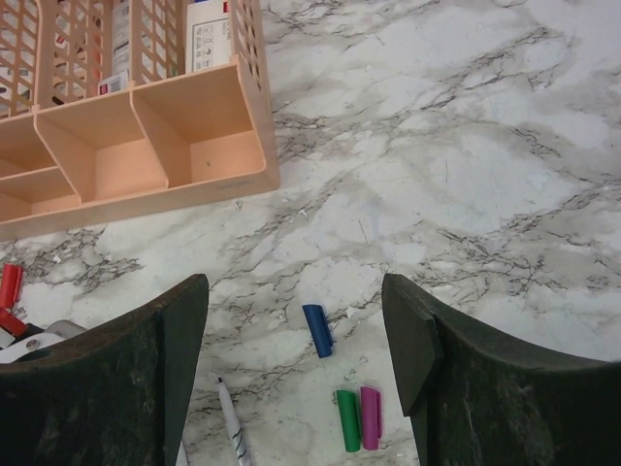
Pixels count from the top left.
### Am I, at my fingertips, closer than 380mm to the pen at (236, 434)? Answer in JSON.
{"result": true}

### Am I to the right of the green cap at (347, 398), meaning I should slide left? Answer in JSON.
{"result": false}

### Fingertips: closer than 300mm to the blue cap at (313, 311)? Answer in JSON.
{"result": true}

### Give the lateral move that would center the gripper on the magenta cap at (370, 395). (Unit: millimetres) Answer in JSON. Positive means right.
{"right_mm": 49}

